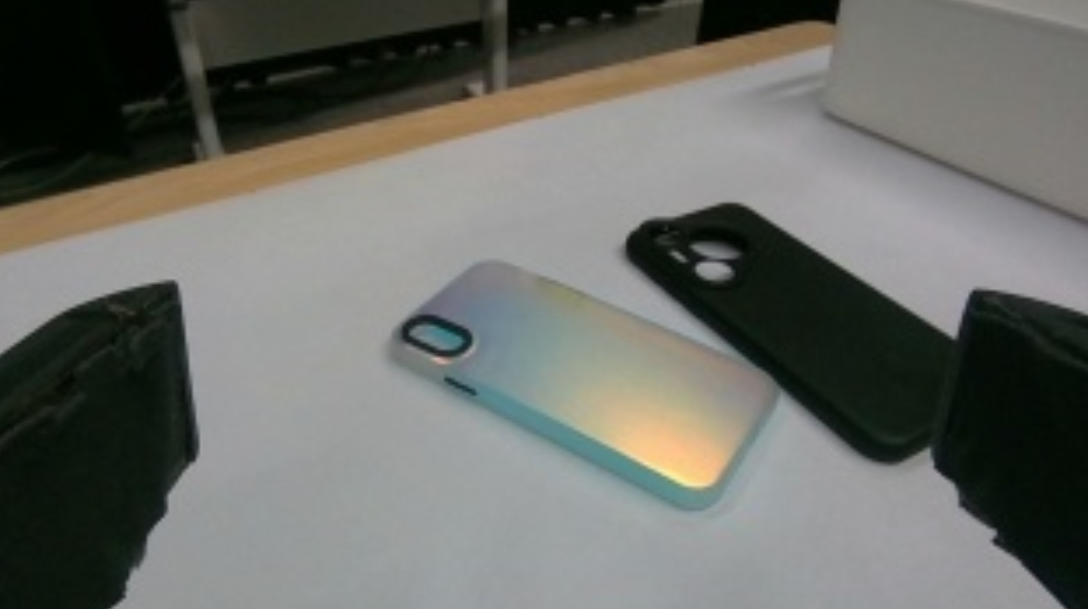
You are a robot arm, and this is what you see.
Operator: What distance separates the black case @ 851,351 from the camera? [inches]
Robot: around 12.0 inches
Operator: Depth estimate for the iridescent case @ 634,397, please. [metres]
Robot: around 0.285 metres
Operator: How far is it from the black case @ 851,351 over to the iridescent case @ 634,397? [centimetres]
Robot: around 9.5 centimetres
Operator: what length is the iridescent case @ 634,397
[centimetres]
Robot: around 14.3 centimetres
